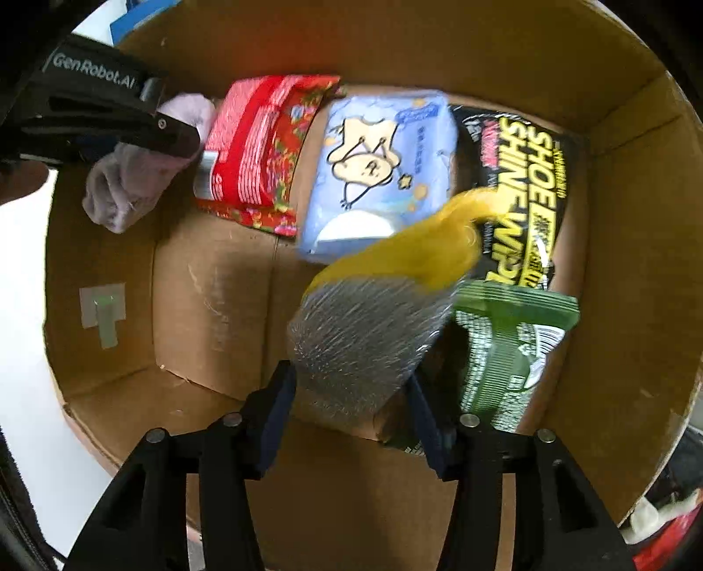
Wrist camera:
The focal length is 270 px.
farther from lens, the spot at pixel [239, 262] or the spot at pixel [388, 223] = spot at pixel [239, 262]
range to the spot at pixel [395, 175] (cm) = 11
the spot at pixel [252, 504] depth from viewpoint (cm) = 9
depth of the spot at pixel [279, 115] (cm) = 11
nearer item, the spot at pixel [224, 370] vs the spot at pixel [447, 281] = spot at pixel [447, 281]
